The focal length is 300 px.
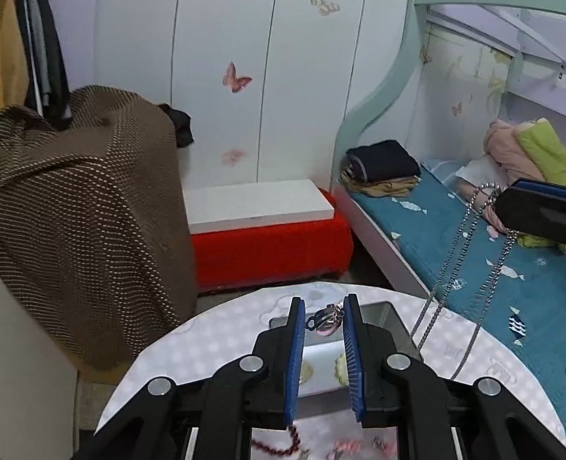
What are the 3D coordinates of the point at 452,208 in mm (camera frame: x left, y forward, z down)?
(-777, 1224, -101)

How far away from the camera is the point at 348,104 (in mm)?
1296

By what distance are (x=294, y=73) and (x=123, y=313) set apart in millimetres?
1100

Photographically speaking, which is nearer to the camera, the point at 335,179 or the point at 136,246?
the point at 136,246

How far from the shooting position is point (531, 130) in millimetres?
937

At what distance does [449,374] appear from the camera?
0.995 feet

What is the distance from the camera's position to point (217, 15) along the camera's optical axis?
0.951 metres

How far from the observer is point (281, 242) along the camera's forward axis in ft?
3.951

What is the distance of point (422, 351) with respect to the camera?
337mm

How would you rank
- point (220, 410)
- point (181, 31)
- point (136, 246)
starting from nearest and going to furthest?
1. point (220, 410)
2. point (136, 246)
3. point (181, 31)

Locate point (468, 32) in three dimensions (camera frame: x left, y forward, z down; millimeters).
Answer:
(-943, 1116, -1077)

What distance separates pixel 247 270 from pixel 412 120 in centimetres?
111.9

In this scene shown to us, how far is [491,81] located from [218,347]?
1955 millimetres

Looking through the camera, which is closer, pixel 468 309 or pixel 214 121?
pixel 468 309

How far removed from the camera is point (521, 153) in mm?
969

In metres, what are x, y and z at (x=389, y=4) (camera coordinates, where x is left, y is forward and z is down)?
(-0.446, 1.029, -1.044)

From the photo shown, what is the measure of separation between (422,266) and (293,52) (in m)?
0.991

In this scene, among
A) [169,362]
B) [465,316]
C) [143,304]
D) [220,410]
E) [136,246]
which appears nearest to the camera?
[220,410]

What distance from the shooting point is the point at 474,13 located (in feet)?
3.406

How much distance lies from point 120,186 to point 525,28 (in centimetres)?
160.8

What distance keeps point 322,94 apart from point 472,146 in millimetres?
1065

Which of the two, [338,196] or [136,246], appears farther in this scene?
[338,196]

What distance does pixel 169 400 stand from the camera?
0.065 metres
